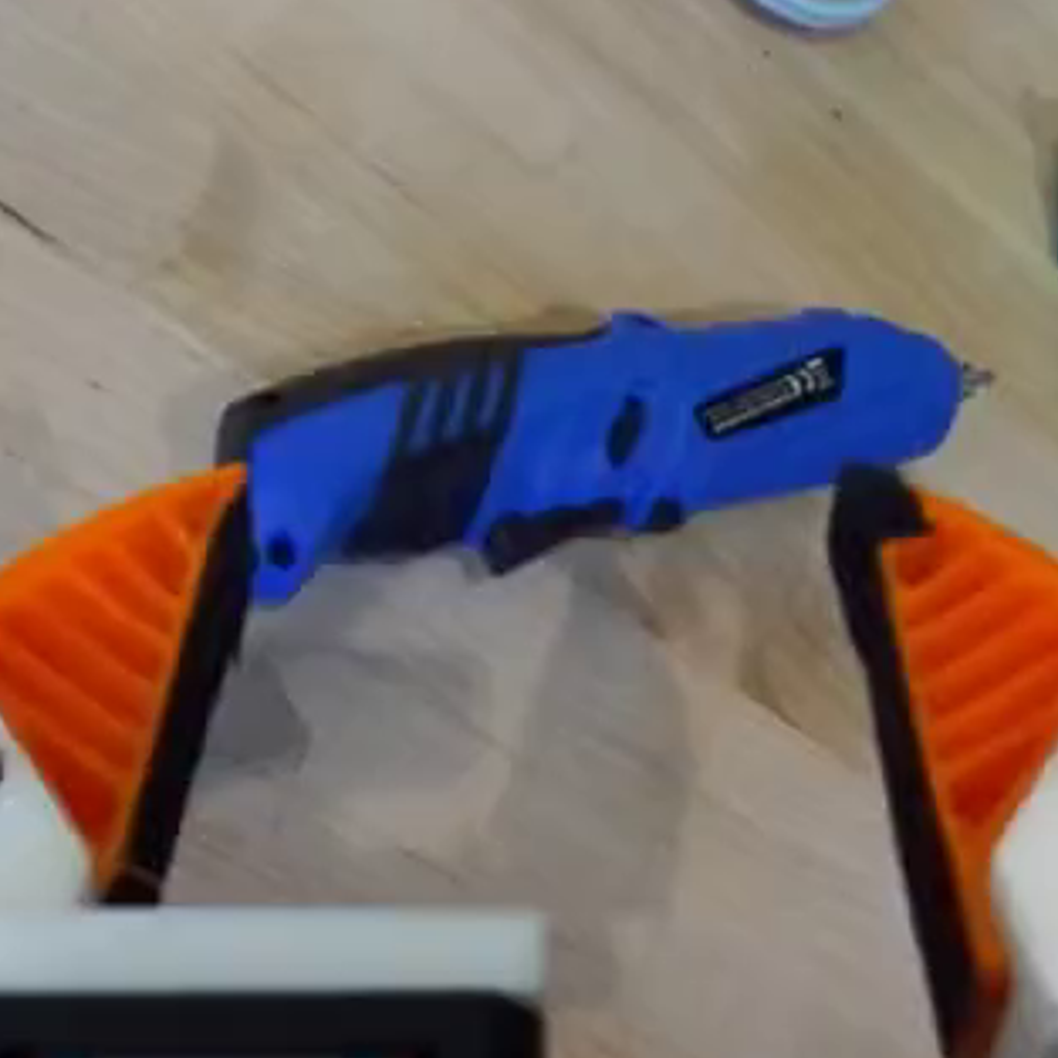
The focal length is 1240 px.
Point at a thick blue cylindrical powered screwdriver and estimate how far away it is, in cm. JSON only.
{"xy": [508, 441], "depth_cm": 26.5}
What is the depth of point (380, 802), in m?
0.28
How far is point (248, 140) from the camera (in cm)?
29.5
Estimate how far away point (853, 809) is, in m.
0.34
